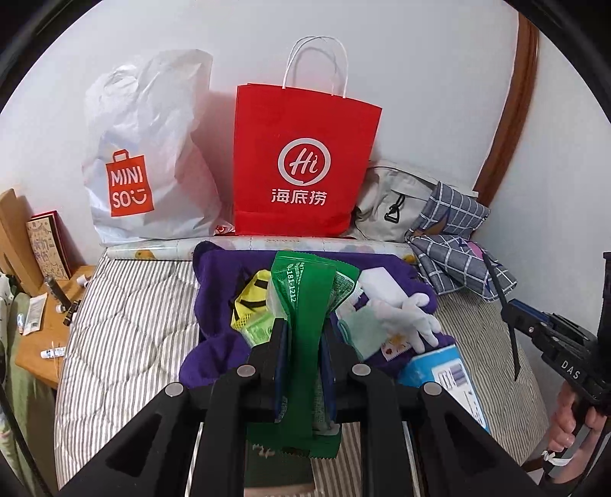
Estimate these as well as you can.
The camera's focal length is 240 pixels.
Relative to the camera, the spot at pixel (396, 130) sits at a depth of 0.440 metres.
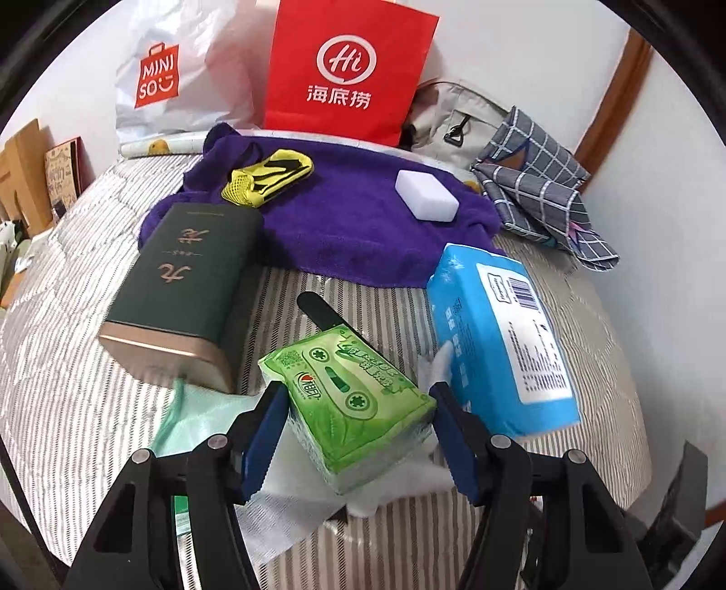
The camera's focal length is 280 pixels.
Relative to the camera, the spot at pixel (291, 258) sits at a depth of 0.221 metres.
